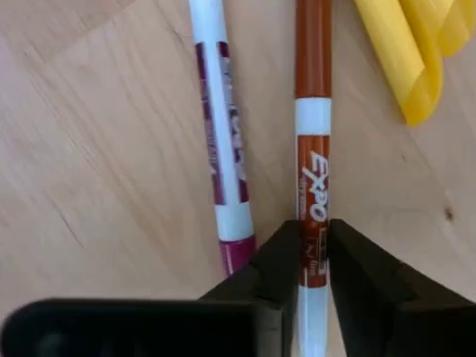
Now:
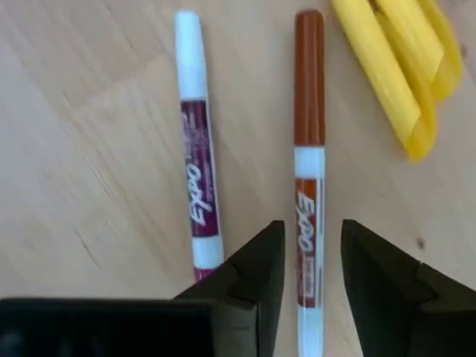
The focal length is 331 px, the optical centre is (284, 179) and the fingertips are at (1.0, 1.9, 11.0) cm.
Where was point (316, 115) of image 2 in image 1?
[320, 62]
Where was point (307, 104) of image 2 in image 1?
[312, 48]
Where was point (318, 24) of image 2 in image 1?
out of view
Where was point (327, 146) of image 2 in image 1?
[334, 98]
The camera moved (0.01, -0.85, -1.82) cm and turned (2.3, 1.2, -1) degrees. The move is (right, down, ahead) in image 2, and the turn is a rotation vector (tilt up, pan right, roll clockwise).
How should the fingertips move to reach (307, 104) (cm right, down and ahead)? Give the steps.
Match in image 1: (312, 48)
Lens distortion: small
Without the rotation = (312, 48) rotated by (-2.3, -1.2, 1) degrees = (307, 64)
Parallax in y = 64 − 104 = -40 px
Pixels from centre = 64 − 179 = -115 px
Depth = (focal length × move down − pixels from centre × move ahead) ÷ parallax = (331 × (-0.85) − (-115) × (-1.82)) ÷ (-40) = (-281.35 − 209.3) ÷ (-40) = -490.65 ÷ (-40) = 12.3 cm
Right of the camera = (x − centre x) × depth ÷ focal length = (307 − 284) × 12.3 ÷ 331 = 0.9 cm
Down from the camera = (y − centre y) × depth ÷ focal length = (104 − 179) × 12.3 ÷ 331 = -2.8 cm
From the fingertips = (right, down, depth) − fingertips = (0.9, -2.8, 12.3) − (1.0, 1.9, 11.0) = (-0.1, -4.7, 1.3) cm
If I closed now, would that point be between the fingertips? no
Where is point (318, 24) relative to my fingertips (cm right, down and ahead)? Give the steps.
Match in image 1: out of view, so can't triangulate
Estimated depth ≈ 11.3 cm
Right of the camera = (x − centre x) × depth ÷ focal length = (318 − 284) × 11.3 ÷ 331 = 1.2 cm
Down from the camera = (y − centre y) × depth ÷ focal length = (24 − 179) × 11.3 ÷ 331 = -5.3 cm
From the fingertips = (right, down, depth) − fingertips = (1.2, -5.3, 11.3) − (1.0, 1.9, 11.0) = (0.2, -7.2, 0.3) cm
If I closed now, would that point be between the fingertips? no
